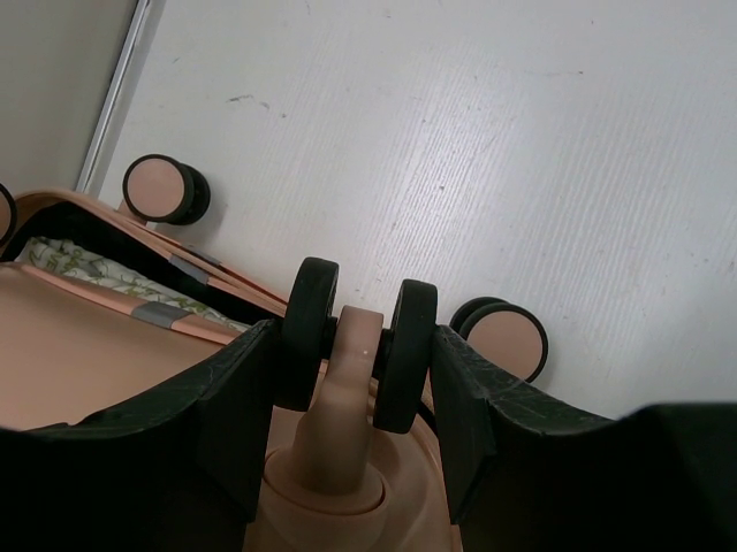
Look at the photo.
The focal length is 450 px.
how far away is the spot at (689, 84) from the double wheel at pixel (357, 338)
In cm, please. Roughly is fine.

30cm

please estimate depth for the spot at (614, 391)
In cm, please. Roughly is fine.

30cm

How far does the camera sit from the double wheel at pixel (357, 338) (cm)? Roughly is fine.

14cm

Give the range difference of the spot at (175, 122) relative to the spot at (441, 24). In cm, please. Roughly is fine.

7cm

